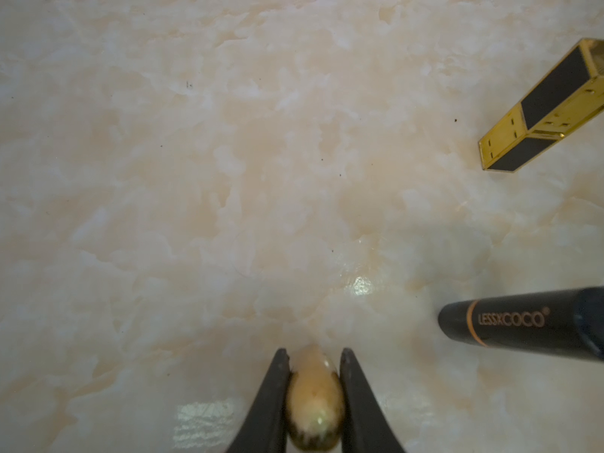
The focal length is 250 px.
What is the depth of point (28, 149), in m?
0.166
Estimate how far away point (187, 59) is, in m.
0.196
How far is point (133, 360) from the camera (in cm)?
13.2
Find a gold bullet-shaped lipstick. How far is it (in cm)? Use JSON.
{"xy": [316, 396], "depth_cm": 7.0}
